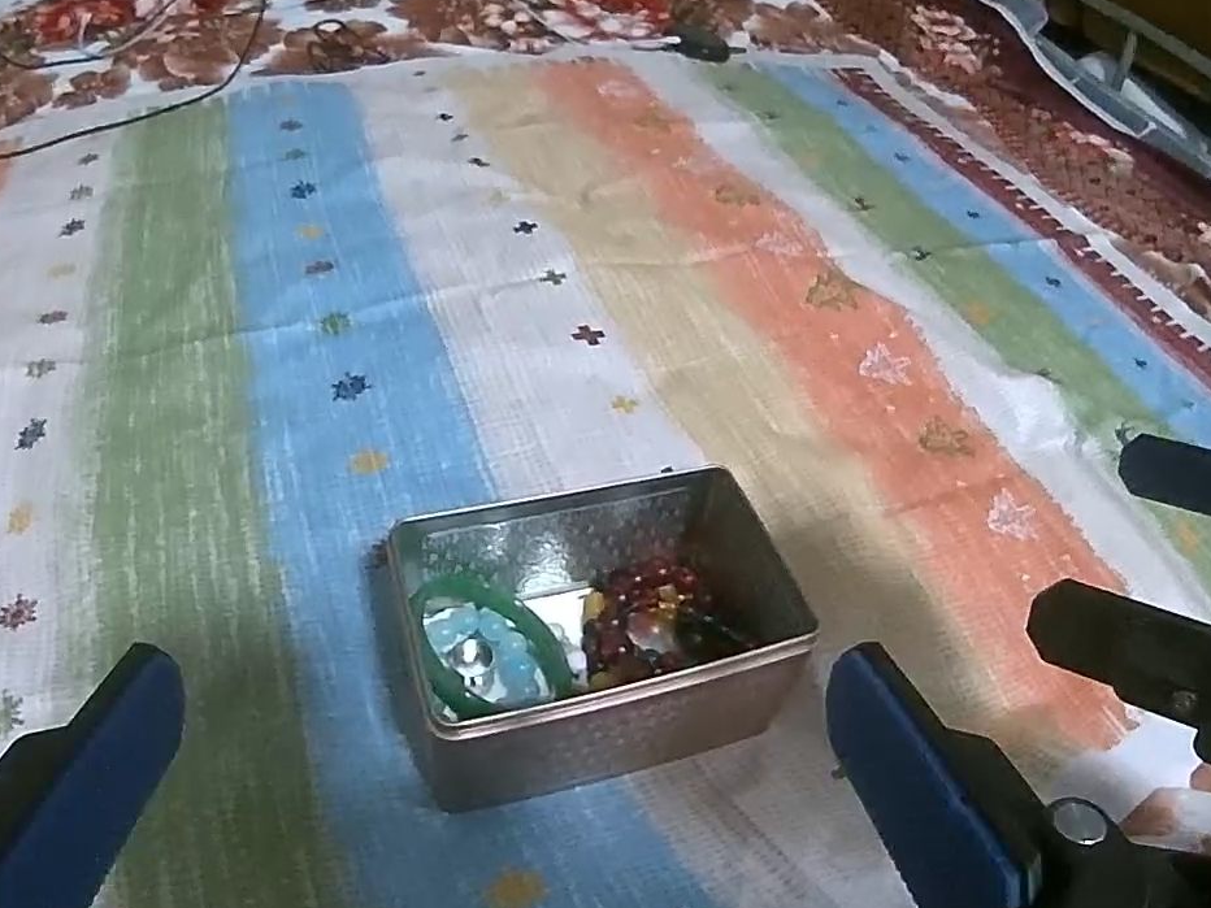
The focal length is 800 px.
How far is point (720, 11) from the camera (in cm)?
92.4
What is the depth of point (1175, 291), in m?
0.59
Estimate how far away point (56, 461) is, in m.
0.38
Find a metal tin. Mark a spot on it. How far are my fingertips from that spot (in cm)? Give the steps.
Where the fingertips would meet: pixel (502, 640), depth ≈ 13.1 cm
Metal tin: pixel (543, 546), depth ≈ 32.8 cm
Forward = object depth − fingertip depth = 32.8 − 13.1 = 19.7 cm
Right of the fingertips ≈ 1.7 cm
Down from the fingertips ≈ 1.2 cm
Distance = √(forward² + right² + down²) = √(19.7² + 1.7² + 1.2²) = 19.8 cm
